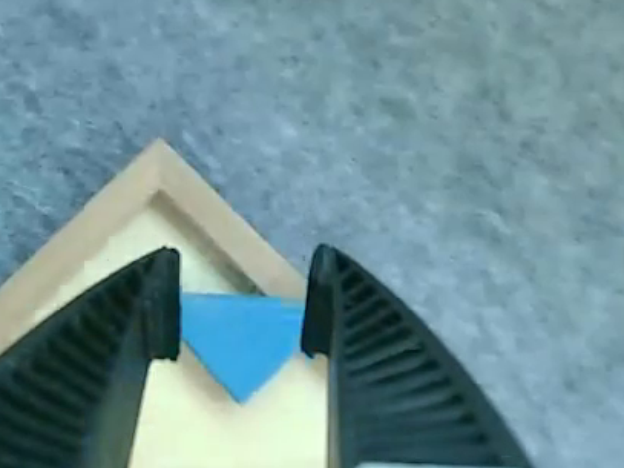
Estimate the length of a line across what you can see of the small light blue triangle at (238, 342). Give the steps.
Physical size: about 2.4 cm
Endpoints: (233, 399), (243, 295)
Size in the image = sqrt((243 - 233)^2 + (399 - 295)^2) = 104 px
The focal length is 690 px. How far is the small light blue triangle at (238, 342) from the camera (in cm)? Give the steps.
Distance from the camera = focal length * physical size / size in the image = 690 * 2.4 / 104 = 15.9 cm
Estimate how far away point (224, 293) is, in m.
0.172
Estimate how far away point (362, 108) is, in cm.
19.9
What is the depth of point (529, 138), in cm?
20.3
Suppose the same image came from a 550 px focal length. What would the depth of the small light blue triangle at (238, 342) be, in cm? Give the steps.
Distance from the camera = focal length * physical size / size in the image = 550 * 2.4 / 104 = 12.7 cm
